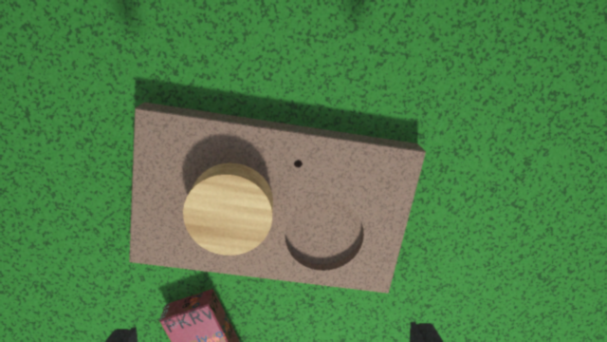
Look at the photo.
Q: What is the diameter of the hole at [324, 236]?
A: around 40mm
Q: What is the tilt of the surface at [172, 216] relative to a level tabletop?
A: around 0°
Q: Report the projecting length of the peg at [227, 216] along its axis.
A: around 16mm
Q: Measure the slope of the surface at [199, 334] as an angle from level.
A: around 0°
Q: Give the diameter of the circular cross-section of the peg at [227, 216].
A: around 40mm
